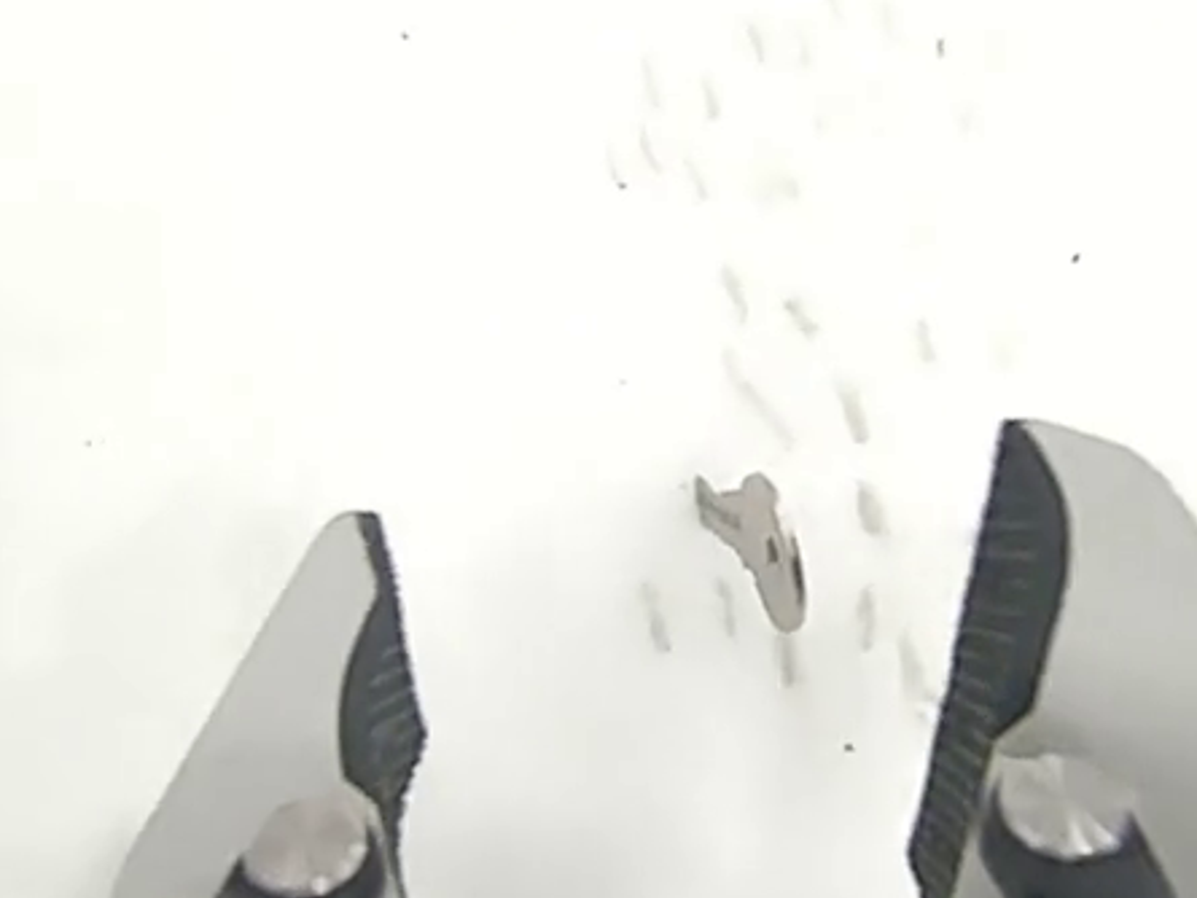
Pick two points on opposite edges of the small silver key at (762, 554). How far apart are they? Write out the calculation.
Physical size ≈ 2.0 cm
Edge pixels: (731, 490), (798, 625)
Size in pixels = sqrt((798 - 731)^2 + (625 - 490)^2) = 151 px
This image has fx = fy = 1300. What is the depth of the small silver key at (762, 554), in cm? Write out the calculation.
Distance from the camera = focal length * physical size / size in pixels = 1300 * 2.0 / 151 = 17.2 cm
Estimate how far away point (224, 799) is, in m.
0.10
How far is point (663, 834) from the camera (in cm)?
16.3
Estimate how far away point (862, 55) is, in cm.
19.0
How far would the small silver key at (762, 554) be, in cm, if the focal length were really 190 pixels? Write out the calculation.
Distance from the camera = focal length * physical size / size in pixels = 190 * 2.0 / 151 = 2.5 cm
